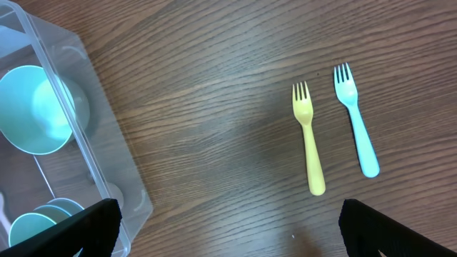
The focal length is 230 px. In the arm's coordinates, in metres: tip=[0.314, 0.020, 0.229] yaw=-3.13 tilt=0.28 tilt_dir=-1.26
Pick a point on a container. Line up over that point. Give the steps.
Container: at (93, 163)
Going straight down, the gripper lands at: (242, 125)
Gap right in the picture ≈ -0.163 m
Gap up in the picture ≈ -0.031 m
Picture right, in the arm's axes = (cos(yaw), sin(yaw)) = (cos(-3.13), sin(-3.13)) = (-1.000, -0.012)
Picture up, in the arm's axes = (-sin(yaw), cos(yaw)) = (0.012, -1.000)
Move = gap right × picture right + gap up × picture up = -0.163 × (-1.000, -0.012) + (-0.031) × (0.012, -1.000) = (0.163, 0.033) m
Target = tip + move = (0.314, 0.020) + (0.163, 0.033) = (0.477, 0.053) m
Distance to move = √(0.163² + 0.033²) = 0.166 m
Lined up before moving (within 0.02 m)? 0.166 ≥ 0.02, so no
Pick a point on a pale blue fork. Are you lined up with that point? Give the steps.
Pale blue fork: at (345, 84)
Going straight down, the gripper lands at: (242, 125)
Gap right in the picture ≈ 0.132 m
Gap up in the picture ≈ 0.057 m
Picture right, in the arm's axes = (cos(yaw), sin(yaw)) = (cos(-3.13), sin(-3.13)) = (-1.000, -0.012)
Picture up, in the arm's axes = (-sin(yaw), cos(yaw)) = (0.012, -1.000)
Move = gap right × picture right + gap up × picture up = 0.132 × (-1.000, -0.012) + 0.057 × (0.012, -1.000) = (-0.131, -0.059) m
Target = tip + move = (0.314, 0.020) + (-0.131, -0.059) = (0.183, -0.039) m
Distance to move = √((-0.131)² + (-0.059)²) = 0.144 m
Lined up (within 0.02 m)? 0.144 ≥ 0.02, so no
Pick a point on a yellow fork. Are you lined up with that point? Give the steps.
Yellow fork: at (302, 104)
Going straight down, the gripper lands at: (242, 125)
Gap right in the picture ≈ 0.079 m
Gap up in the picture ≈ 0.031 m
Picture right, in the arm's axes = (cos(yaw), sin(yaw)) = (cos(-3.13), sin(-3.13)) = (-1.000, -0.012)
Picture up, in the arm's axes = (-sin(yaw), cos(yaw)) = (0.012, -1.000)
Move = gap right × picture right + gap up × picture up = 0.079 × (-1.000, -0.012) + 0.031 × (0.012, -1.000) = (-0.079, -0.032) m
Target = tip + move = (0.314, 0.020) + (-0.079, -0.032) = (0.235, -0.012) m
Distance to move = √((-0.079)² + (-0.032)²) = 0.085 m
Lined up (within 0.02 m)? 0.085 ≥ 0.02, so no
